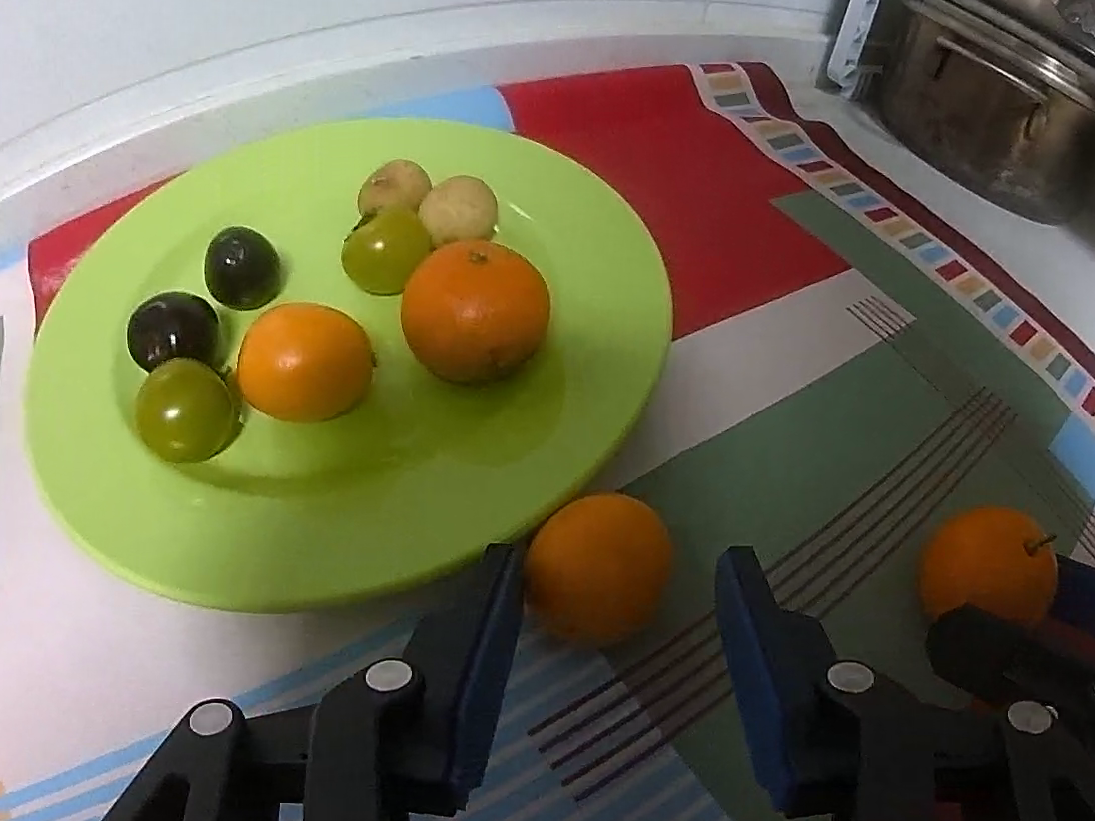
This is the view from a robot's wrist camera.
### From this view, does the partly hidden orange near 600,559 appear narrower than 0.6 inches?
No

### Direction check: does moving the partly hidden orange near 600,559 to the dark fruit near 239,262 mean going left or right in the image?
Left

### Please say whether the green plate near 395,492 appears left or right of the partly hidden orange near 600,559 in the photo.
Left

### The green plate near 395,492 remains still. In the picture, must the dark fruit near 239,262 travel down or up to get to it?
Down

